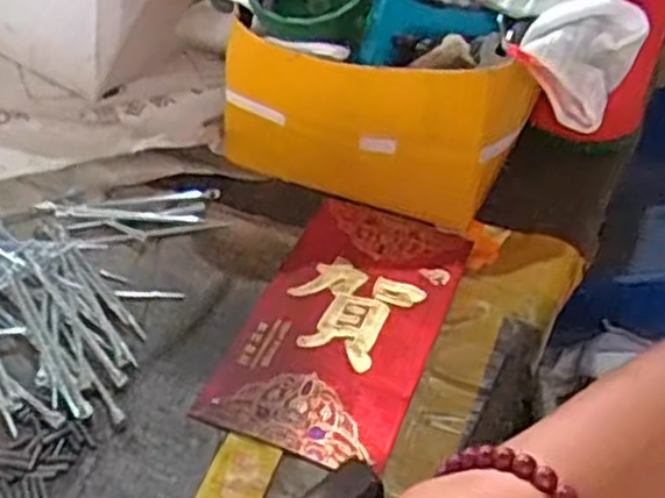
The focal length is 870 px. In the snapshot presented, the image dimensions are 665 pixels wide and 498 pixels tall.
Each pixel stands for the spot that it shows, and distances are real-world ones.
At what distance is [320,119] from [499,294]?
0.430 ft

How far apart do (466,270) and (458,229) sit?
0.034 meters

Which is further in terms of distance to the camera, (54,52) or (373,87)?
(54,52)

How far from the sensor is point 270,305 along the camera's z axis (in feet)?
1.407

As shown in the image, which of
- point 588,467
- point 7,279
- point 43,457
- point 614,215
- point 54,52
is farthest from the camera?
point 614,215

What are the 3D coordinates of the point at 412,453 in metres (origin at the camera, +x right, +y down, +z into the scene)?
(0.034, 0.087, 0.372)

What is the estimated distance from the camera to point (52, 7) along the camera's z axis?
517 millimetres

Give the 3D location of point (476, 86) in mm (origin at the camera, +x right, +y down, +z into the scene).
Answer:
(72, -81, 432)

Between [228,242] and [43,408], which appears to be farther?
[228,242]

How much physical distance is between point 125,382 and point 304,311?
0.093m

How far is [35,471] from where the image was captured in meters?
0.351

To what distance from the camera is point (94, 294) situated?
0.419m

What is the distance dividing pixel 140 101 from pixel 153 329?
186mm

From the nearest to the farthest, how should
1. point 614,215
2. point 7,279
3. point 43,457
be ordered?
point 43,457, point 7,279, point 614,215

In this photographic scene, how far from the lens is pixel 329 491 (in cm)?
34.4

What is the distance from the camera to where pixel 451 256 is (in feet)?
1.529

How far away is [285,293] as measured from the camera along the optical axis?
0.437 m

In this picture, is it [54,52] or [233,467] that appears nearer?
[233,467]

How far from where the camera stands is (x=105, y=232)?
1.491ft

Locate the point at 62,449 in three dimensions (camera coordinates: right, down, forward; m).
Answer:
(-0.112, 0.083, 0.358)

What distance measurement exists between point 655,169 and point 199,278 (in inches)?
39.25

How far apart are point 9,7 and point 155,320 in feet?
0.819

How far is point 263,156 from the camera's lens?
499mm
